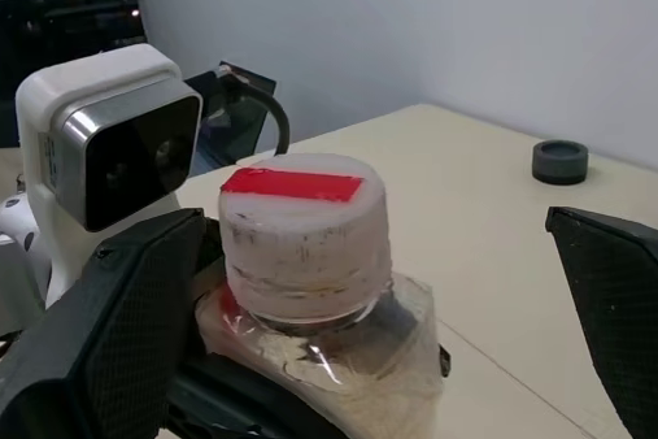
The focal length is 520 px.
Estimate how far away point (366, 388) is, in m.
0.11
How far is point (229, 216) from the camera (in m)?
0.11
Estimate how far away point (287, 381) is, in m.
0.11
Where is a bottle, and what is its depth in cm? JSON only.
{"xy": [312, 311], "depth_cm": 10.5}
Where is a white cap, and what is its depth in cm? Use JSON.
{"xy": [309, 260], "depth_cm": 9.8}
